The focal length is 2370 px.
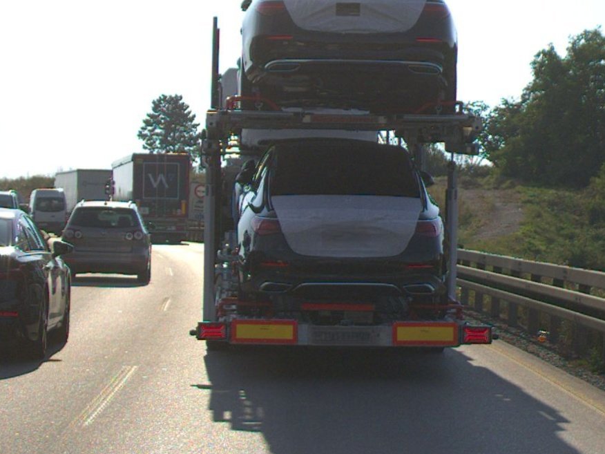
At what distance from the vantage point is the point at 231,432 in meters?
15.7

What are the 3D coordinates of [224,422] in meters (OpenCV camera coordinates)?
(-0.54, 1.35, 16.47)

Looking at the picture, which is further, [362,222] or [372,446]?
[362,222]

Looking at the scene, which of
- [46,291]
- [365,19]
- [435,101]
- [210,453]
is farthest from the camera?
[435,101]

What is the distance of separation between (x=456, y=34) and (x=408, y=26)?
16.0 inches

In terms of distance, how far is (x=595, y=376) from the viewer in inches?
844

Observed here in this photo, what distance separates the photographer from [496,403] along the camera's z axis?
18143 millimetres

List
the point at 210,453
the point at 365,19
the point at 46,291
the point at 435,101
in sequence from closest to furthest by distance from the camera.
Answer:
the point at 210,453
the point at 365,19
the point at 46,291
the point at 435,101

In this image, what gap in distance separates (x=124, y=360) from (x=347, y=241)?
3.51 metres

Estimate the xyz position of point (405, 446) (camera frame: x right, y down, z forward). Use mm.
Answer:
(648, 1373, 14954)

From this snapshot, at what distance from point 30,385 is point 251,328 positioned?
74.1 inches

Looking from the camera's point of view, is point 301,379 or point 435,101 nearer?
point 301,379

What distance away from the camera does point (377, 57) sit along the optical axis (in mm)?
19704

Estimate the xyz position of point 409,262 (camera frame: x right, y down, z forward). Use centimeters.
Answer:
(89, 29, 1966)

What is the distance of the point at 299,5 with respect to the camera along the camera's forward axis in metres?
19.8

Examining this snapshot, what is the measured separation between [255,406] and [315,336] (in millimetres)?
2278

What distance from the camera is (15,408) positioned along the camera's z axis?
17243 millimetres

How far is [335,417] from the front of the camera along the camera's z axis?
16.9 m

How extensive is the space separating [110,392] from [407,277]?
2.71 m

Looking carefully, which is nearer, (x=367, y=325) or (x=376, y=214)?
(x=376, y=214)

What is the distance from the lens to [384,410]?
1749 centimetres

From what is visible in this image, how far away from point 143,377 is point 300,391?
1.72 meters

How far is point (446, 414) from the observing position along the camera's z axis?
56.6 ft
